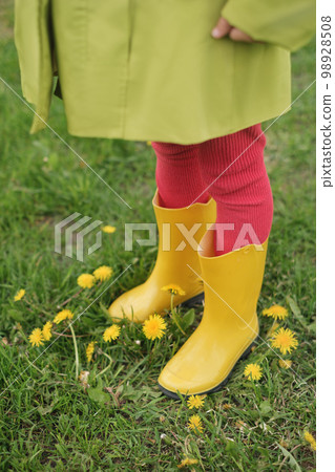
**Question:** how wide is the yellow rubber boot @ (220,321), more than 10 centimeters? Yes or no?
**Answer:** No

**Question:** What length does the yellow rubber boot @ (220,321) have?
**Answer:** 24.0 centimeters

**Question:** What is the depth value of the yellow rubber boot @ (220,321)?
**Answer:** 113.6 centimeters

**Question:** From where this photo was taken, how far away is the boot sole @ (217,386)?
**Answer:** 113.0 centimeters

